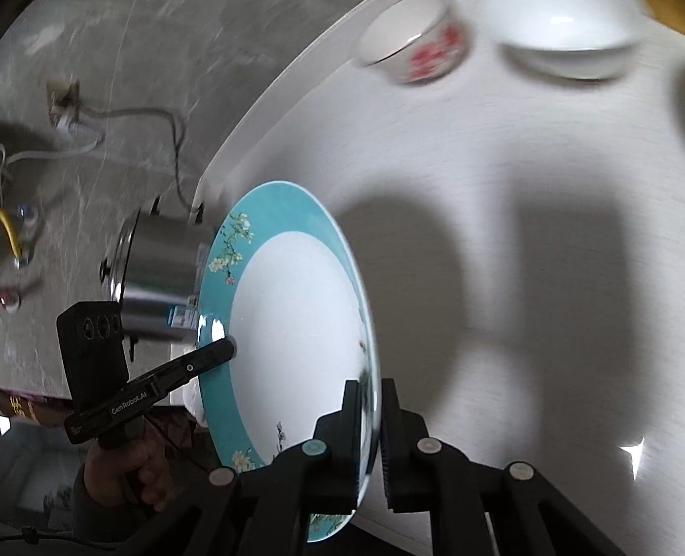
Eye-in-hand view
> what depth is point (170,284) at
16.7 in
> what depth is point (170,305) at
16.8 in
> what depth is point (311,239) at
6.6 in
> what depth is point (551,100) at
5.5 in
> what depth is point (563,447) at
4.6 in
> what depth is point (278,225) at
7.1 in
